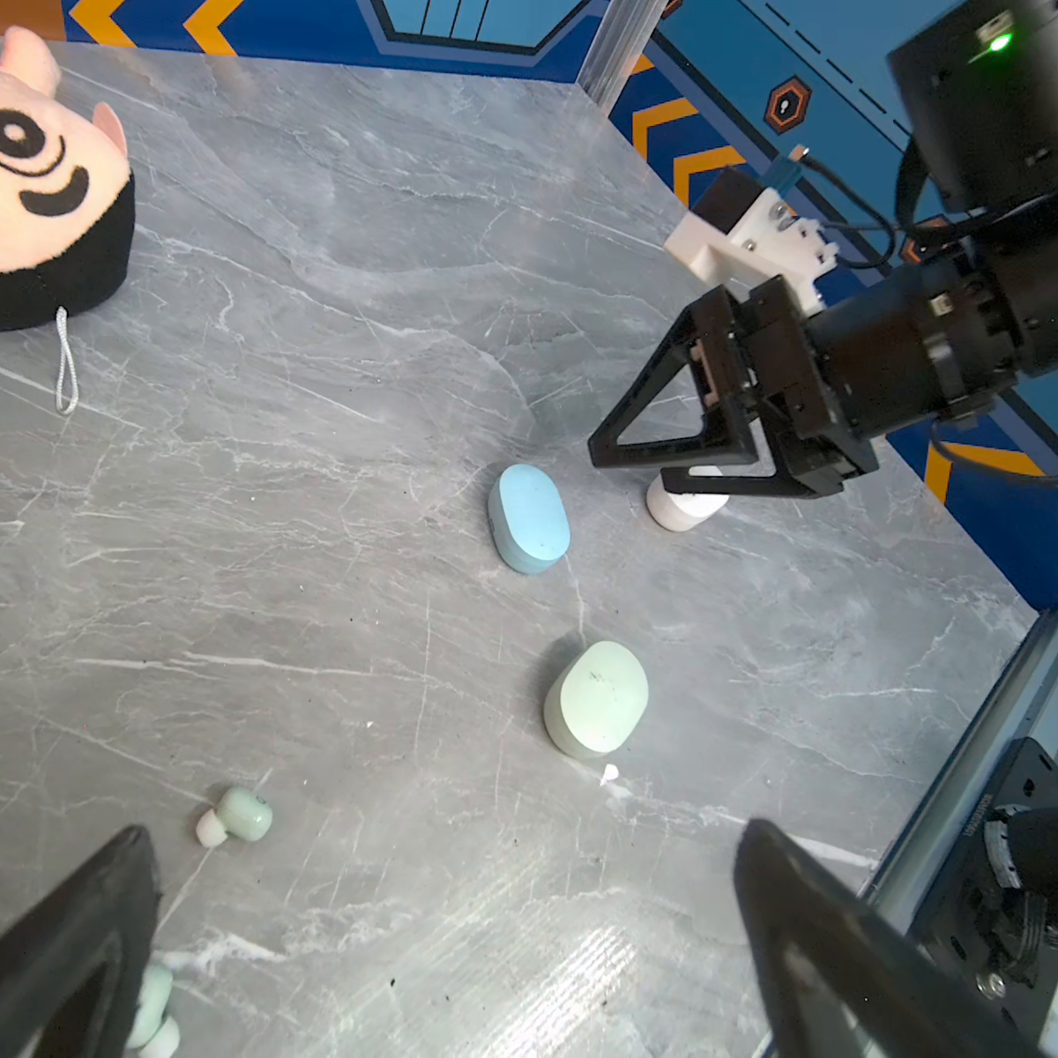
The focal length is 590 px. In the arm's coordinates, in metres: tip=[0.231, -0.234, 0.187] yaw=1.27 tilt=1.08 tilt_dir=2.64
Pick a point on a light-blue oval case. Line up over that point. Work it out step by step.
Light-blue oval case: pixel (525, 504)
Spot straight below the gripper: (284, 906)
Error right in the picture ≈ 0.103 m
Error up in the picture ≈ 0.181 m
Picture right, in the arm's axes = (cos(yaw), sin(yaw)) = (cos(1.27), sin(1.27)) = (0.296, 0.955)
Picture up, in the arm's axes = (-sin(yaw), cos(yaw)) = (-0.955, 0.296)
Move = error right × picture right + error up × picture up = 0.103 × (0.296, 0.955) + 0.181 × (-0.955, 0.296) = (-0.142, 0.152) m
Target = tip + move = (0.231, -0.234) + (-0.142, 0.152) = (0.089, -0.082) m
Length of the move = √((-0.142)² + 0.152²) = 0.208 m
Lined up already (within 0.02 m)? 0.208 ≥ 0.02, so no
